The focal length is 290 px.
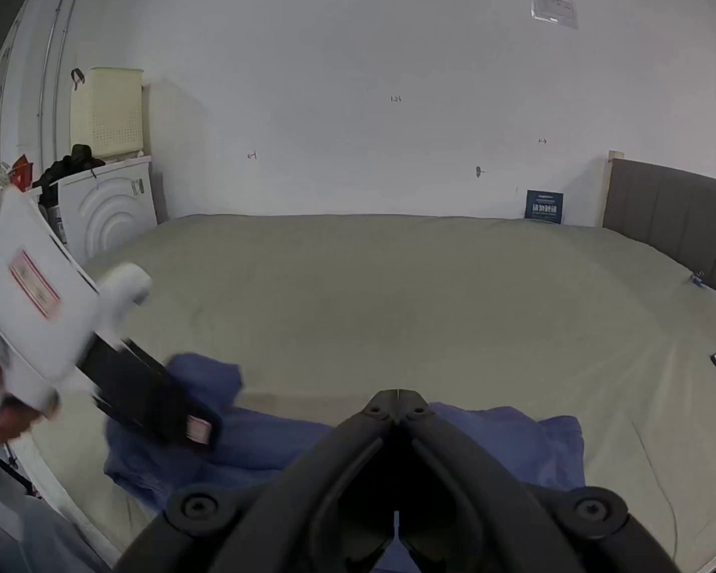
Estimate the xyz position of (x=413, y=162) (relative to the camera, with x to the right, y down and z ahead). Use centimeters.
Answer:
(21.0, -48.7, 103.0)

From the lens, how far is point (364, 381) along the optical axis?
32.5 centimetres

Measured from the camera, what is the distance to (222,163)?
1186 mm

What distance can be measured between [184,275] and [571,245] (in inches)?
42.15

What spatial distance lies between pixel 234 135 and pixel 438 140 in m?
0.901

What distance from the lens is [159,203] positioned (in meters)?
1.358

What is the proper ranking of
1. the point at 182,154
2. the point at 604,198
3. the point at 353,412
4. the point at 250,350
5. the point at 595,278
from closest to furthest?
the point at 353,412 < the point at 250,350 < the point at 595,278 < the point at 604,198 < the point at 182,154

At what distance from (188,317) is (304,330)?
23.0 centimetres

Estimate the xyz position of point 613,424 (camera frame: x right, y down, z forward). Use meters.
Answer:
(0.274, 0.164, 0.205)

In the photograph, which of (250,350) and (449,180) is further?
(449,180)

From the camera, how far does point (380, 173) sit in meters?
1.077

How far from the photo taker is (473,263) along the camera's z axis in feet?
1.998

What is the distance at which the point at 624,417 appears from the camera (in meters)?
0.205

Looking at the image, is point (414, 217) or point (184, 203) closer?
point (414, 217)

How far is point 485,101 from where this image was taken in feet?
2.825

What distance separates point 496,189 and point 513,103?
0.363 metres

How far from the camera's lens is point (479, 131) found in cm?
92.2

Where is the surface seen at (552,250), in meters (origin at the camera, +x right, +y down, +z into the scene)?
(0.526, -0.093, 0.648)

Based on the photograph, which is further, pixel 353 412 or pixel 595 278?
pixel 595 278

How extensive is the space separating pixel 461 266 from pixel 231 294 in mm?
482

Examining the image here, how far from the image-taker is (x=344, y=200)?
1155 millimetres

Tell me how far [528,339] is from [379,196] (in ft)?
2.942

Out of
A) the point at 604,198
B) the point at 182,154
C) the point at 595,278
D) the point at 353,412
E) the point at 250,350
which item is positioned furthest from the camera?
the point at 182,154
